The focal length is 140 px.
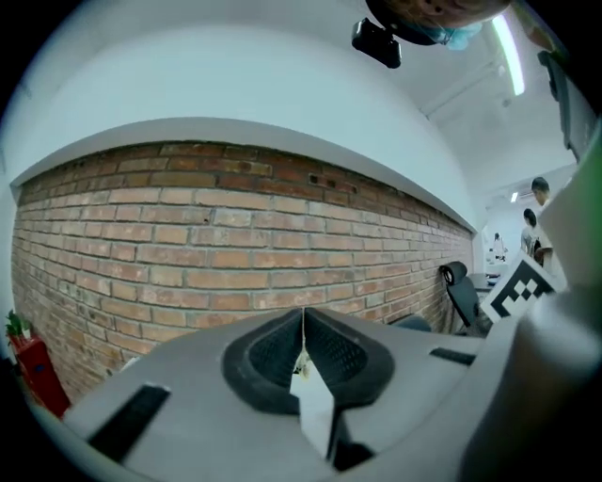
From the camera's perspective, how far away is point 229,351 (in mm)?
51

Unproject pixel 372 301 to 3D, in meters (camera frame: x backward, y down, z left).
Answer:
(-0.513, 0.247, -0.282)

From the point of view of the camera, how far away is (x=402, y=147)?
543 mm

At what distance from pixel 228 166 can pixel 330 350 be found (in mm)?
501

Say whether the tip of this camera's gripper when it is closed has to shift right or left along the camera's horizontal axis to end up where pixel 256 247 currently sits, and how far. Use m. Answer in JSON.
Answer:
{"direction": "left", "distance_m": 0.138}

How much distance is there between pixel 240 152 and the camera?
0.402 meters

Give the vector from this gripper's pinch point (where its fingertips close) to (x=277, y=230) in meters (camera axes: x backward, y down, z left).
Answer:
(-0.312, -0.085, 0.080)

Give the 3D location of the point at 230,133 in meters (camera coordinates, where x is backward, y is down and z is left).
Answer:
(-0.315, -0.299, 0.197)

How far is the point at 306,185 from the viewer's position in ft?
1.550

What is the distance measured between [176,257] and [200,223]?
0.116 meters

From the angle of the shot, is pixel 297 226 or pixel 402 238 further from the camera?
pixel 402 238

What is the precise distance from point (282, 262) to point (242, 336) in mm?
348

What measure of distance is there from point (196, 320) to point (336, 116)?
30.55 inches

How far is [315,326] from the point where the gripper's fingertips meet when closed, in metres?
0.019

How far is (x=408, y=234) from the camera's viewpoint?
662 mm

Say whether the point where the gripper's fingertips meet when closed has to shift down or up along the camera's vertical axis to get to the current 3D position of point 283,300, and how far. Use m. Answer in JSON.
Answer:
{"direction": "down", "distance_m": 0.124}

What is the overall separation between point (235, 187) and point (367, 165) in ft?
1.510

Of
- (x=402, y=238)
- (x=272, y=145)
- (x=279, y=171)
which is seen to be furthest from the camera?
(x=402, y=238)

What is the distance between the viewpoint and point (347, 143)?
389 millimetres

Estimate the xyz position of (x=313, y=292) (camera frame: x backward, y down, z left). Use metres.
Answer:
(-0.433, 0.164, -0.037)

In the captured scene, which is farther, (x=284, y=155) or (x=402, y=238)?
(x=402, y=238)

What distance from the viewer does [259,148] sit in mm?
426

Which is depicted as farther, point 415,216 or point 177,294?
point 415,216

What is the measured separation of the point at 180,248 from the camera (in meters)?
0.317

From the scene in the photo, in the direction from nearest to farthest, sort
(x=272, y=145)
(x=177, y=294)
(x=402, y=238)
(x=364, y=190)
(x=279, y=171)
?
(x=177, y=294), (x=272, y=145), (x=279, y=171), (x=364, y=190), (x=402, y=238)

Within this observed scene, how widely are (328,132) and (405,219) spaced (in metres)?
0.609

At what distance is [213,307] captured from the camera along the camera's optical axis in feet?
1.071
